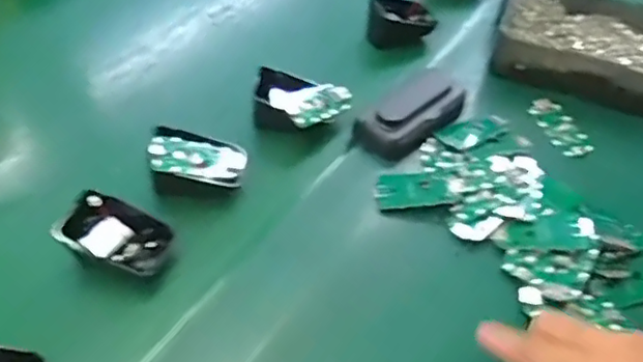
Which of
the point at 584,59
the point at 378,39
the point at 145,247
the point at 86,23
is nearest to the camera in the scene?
the point at 145,247

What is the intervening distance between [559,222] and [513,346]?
134 millimetres

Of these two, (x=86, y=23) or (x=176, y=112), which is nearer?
(x=176, y=112)

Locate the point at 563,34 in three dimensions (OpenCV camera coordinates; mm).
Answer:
(242, -146, 615)

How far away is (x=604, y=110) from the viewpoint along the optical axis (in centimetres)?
57.0

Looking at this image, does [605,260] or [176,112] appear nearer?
[605,260]

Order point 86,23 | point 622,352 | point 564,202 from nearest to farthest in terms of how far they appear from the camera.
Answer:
point 622,352
point 564,202
point 86,23

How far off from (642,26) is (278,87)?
382 mm

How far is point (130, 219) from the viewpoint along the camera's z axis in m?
0.423

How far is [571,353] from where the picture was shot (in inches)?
12.92

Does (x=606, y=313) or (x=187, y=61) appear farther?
(x=187, y=61)

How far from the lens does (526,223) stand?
45.8 centimetres

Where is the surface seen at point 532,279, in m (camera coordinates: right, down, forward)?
(0.147, 0.068, 0.434)

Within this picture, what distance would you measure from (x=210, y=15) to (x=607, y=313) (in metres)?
0.456

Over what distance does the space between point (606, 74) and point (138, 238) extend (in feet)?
1.366

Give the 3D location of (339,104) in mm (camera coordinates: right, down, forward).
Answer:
(15, -64, 518)

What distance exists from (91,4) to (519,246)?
1.948 ft

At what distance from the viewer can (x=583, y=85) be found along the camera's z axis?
0.562 m

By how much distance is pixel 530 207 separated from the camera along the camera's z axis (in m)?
0.460

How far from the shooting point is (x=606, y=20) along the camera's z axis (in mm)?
616

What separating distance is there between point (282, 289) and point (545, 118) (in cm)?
27.9

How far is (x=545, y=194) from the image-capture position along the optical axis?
18.82 inches

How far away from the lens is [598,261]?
44.5 centimetres
